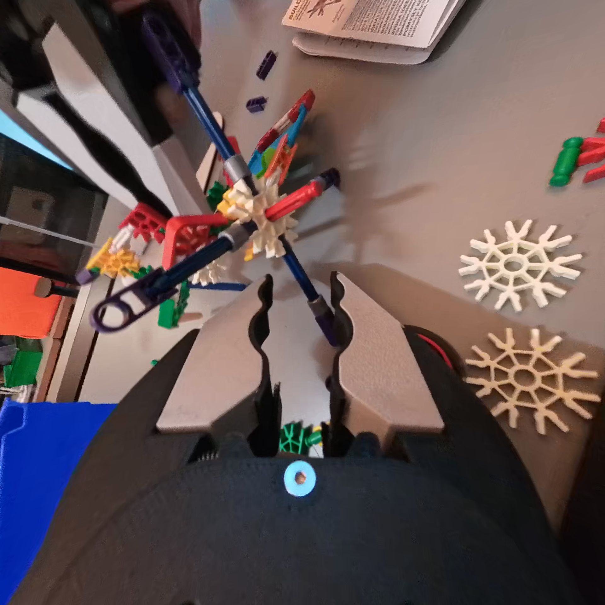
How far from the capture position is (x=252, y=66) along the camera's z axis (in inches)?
10.49

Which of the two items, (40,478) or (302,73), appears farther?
(302,73)

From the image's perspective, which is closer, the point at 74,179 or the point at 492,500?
the point at 492,500

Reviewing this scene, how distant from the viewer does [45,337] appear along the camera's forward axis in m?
1.410

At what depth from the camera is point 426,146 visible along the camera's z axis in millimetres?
141

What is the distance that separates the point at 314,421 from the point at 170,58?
0.184 metres

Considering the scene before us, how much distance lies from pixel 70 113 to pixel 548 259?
217 millimetres

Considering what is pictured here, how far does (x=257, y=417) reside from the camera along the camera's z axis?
0.072 meters

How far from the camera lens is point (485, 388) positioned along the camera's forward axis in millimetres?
102

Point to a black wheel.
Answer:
[432, 343]

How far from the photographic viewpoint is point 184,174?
0.126m

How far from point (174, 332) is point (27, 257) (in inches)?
45.04

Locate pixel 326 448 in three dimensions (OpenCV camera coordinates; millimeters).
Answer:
(13, 81, 140)

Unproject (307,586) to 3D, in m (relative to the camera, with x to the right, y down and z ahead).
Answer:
(0.001, 0.042, 0.038)

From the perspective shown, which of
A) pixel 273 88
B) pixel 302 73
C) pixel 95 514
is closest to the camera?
pixel 95 514

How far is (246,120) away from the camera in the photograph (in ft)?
0.833

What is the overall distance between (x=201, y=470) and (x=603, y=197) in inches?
6.30

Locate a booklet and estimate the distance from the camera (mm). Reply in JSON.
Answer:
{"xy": [370, 26], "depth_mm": 158}

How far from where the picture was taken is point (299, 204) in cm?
10.8
